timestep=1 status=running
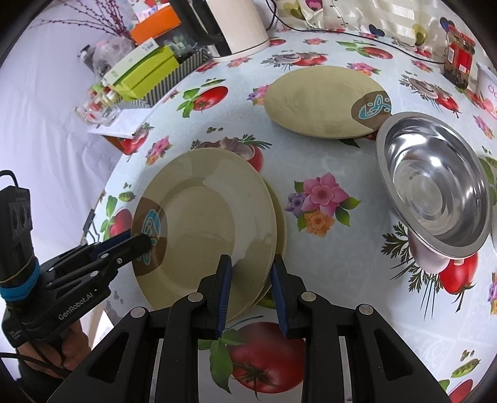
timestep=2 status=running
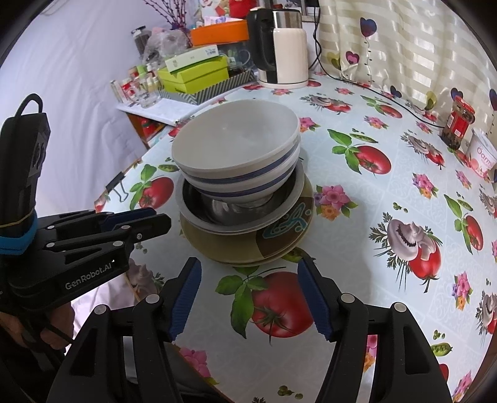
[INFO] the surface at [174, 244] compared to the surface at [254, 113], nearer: the surface at [254, 113]
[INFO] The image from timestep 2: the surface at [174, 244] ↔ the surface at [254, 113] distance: 179 millimetres
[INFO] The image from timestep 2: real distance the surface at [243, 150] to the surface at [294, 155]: 52 millimetres
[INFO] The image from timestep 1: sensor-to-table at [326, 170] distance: 158 millimetres
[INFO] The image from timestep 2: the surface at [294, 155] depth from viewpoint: 141 millimetres
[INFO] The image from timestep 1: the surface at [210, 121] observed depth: 242 millimetres
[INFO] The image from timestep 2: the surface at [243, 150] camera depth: 172 millimetres
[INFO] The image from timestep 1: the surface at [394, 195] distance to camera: 93 millimetres
